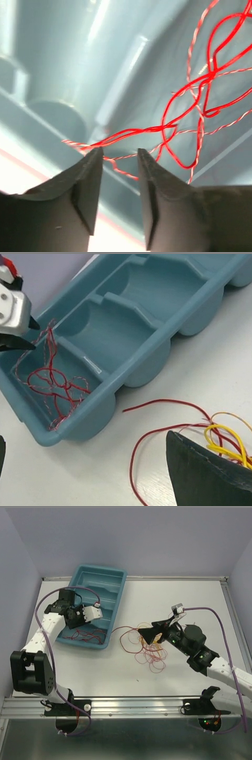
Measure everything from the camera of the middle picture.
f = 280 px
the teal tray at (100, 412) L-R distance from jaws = right 1.5 cm
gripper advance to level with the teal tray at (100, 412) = 17.0 cm
